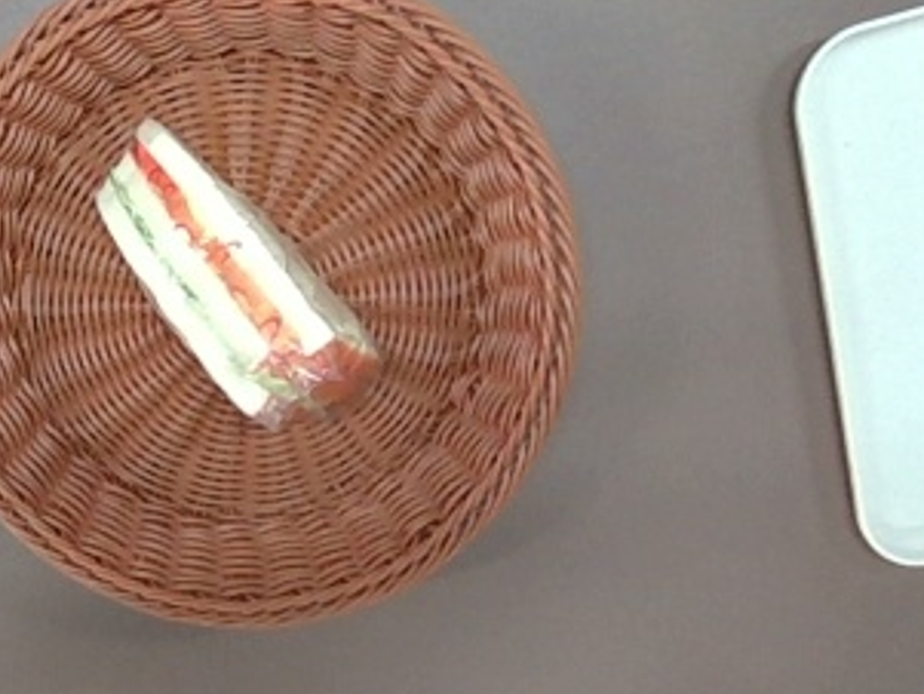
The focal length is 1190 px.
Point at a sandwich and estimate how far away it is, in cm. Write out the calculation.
Pixel: (228, 284)
Edges: (173, 325), (278, 231)
Span in the image = sqrt((278 - 173)**2 + (325 - 231)**2) = 141 px
True span ~ 5.8 cm
Depth = focal length * true span / span in the image = 1190 * 5.8 / 141 = 49.0 cm
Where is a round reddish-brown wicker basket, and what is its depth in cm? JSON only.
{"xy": [23, 394], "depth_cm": 56.4}
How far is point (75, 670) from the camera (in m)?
0.622
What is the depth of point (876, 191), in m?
0.559
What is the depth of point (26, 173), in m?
0.538
